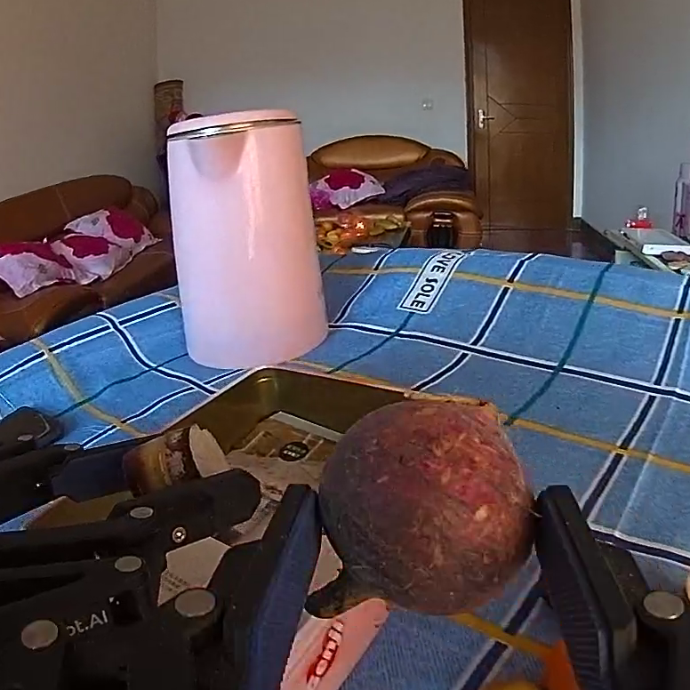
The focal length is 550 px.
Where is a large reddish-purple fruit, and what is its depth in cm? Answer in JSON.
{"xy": [425, 496], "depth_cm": 10.2}
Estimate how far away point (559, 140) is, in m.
4.157
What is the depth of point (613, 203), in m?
3.509
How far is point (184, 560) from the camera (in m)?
0.220
